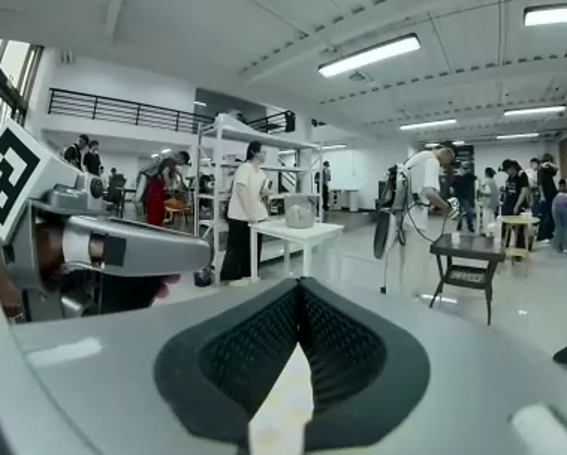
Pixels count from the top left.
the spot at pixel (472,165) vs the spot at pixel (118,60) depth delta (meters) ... 2.19
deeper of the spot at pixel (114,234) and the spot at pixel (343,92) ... spot at pixel (343,92)
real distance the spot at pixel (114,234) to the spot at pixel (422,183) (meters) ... 1.88
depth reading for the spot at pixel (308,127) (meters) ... 4.18
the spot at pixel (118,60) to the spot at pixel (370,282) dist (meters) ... 4.39
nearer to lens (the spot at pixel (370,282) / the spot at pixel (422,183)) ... spot at pixel (422,183)
